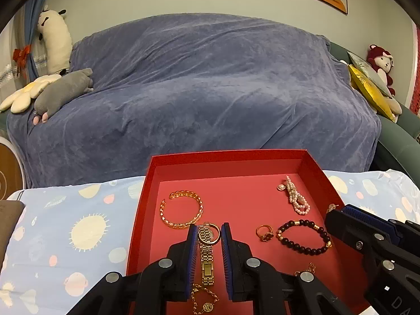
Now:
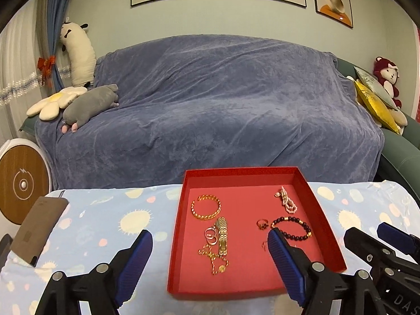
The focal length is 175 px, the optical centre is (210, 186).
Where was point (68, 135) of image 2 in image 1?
[39, 127]
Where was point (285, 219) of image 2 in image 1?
[296, 223]
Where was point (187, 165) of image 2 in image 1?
[165, 151]
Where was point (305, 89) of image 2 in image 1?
[296, 70]
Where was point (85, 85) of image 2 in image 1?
[60, 72]
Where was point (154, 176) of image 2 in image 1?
[128, 165]
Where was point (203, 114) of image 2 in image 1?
[182, 92]
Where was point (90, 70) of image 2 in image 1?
[66, 57]
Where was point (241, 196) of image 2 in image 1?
[231, 191]
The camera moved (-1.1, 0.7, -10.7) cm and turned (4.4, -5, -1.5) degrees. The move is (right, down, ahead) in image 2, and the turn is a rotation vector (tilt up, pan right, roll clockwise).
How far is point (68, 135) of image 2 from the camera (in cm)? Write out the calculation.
Same point in image 1: (39, 127)
Lens distortion: too large to triangulate
Depth ≈ 74.7 cm
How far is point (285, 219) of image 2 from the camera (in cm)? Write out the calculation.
Same point in image 1: (296, 223)
Lens distortion: too large to triangulate
Depth ≈ 29.9 cm
